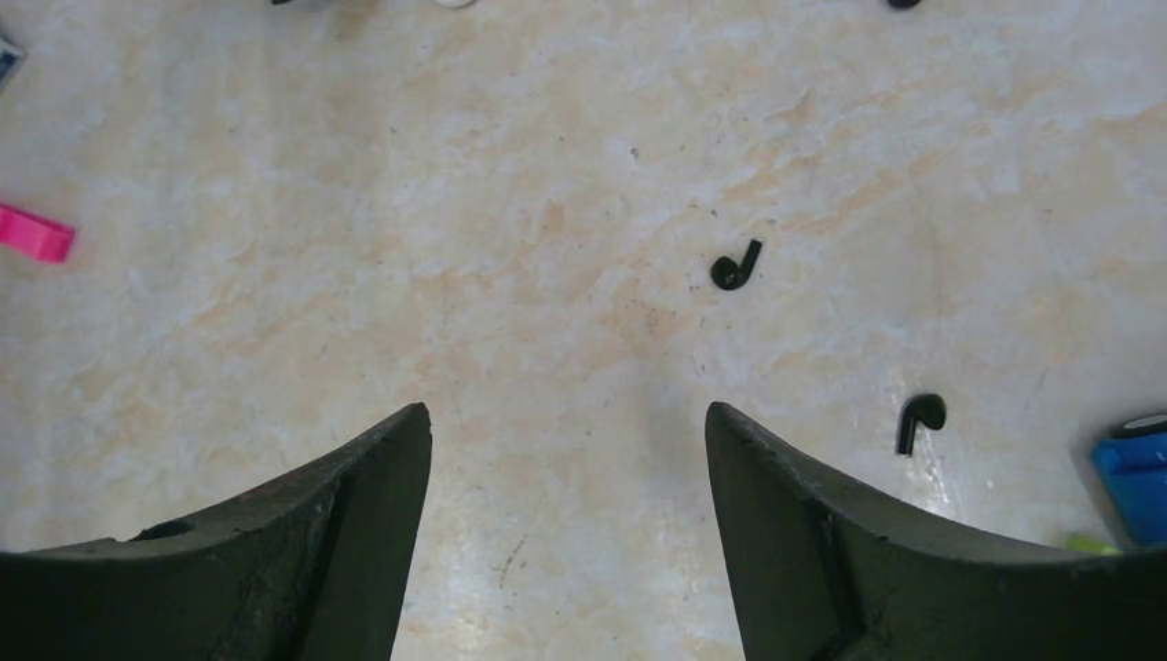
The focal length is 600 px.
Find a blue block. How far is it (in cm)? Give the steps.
Pixel: (1131, 475)
Endpoints: (1129, 438), (1129, 533)
Apparent size = 533 - 438 = 95 px
Physical size: about 3.9 cm
Distance = focal length * physical size / apparent size = 600 * 3.9 / 95 = 24.6 cm
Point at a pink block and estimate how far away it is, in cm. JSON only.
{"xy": [35, 233], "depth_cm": 43.0}
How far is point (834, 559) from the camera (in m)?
0.077
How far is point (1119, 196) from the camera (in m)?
0.264
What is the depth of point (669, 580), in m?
0.295
